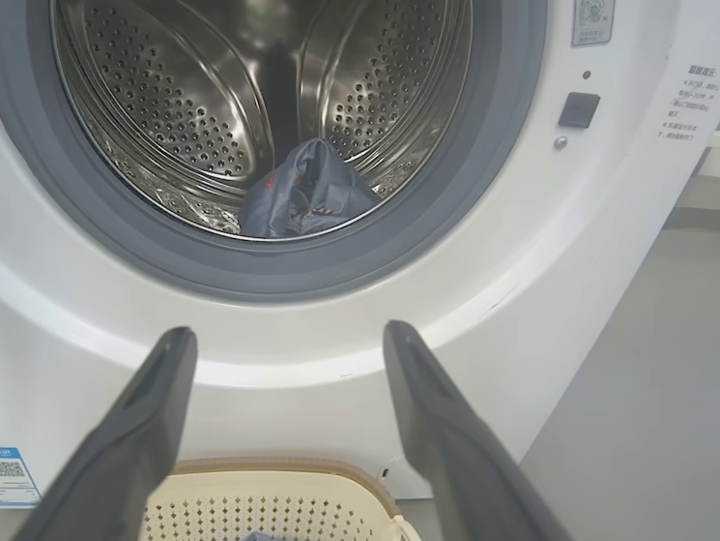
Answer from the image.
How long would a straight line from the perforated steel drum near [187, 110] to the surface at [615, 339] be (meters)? about 0.791m
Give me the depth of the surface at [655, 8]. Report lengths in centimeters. about 28.6cm
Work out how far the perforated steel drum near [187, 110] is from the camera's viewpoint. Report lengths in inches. about 23.3in
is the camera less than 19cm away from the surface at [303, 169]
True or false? false
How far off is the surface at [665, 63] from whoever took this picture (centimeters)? about 29.8cm
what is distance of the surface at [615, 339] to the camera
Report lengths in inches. about 34.6in
